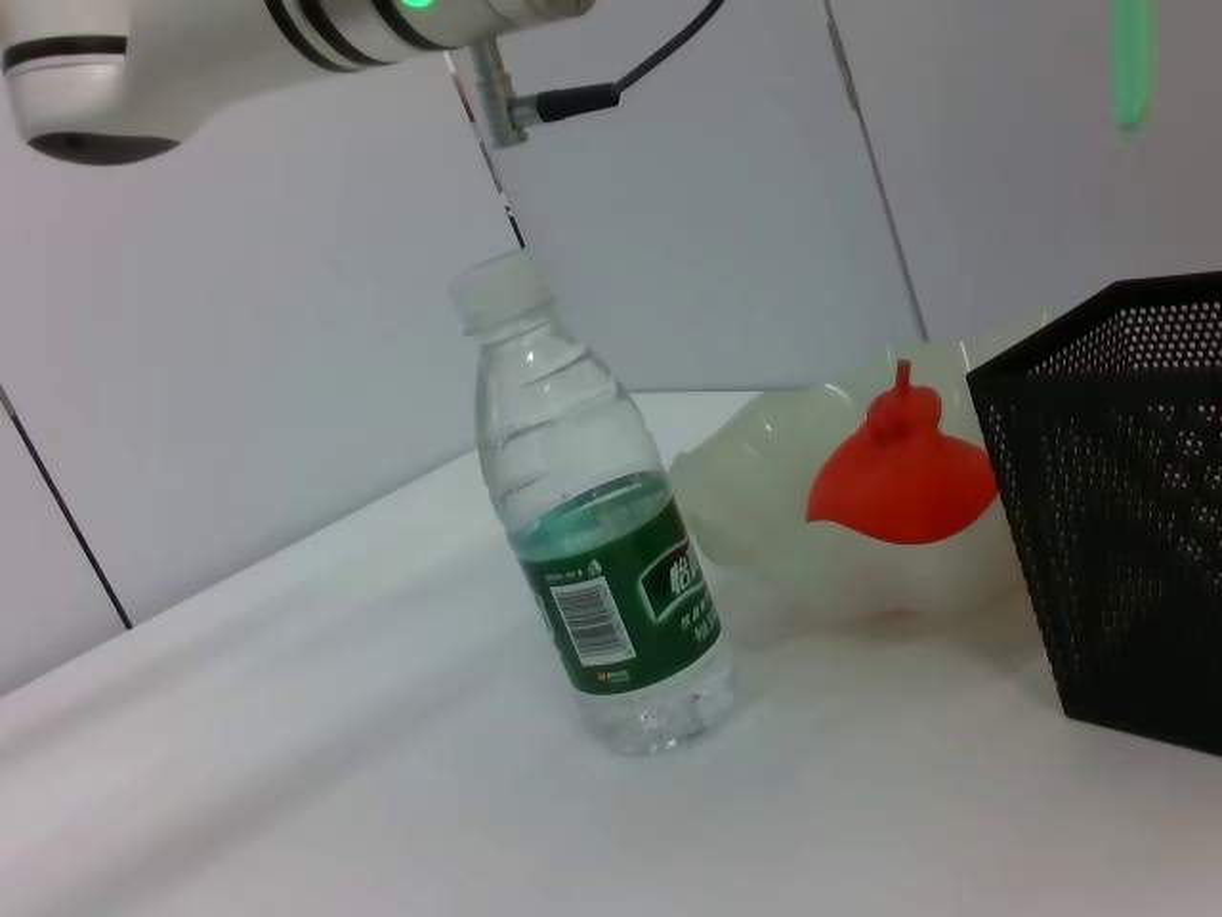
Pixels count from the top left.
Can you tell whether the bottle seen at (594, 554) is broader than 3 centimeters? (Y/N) Y.
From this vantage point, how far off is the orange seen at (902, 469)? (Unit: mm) The camera is 429 millimeters from the orange seen at (902, 469).
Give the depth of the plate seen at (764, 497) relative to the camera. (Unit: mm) The depth is 522 millimeters.
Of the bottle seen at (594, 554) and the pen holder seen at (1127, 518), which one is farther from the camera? the bottle
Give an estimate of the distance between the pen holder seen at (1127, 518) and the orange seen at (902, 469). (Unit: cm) Roughly 14.0 centimeters in a straight line.
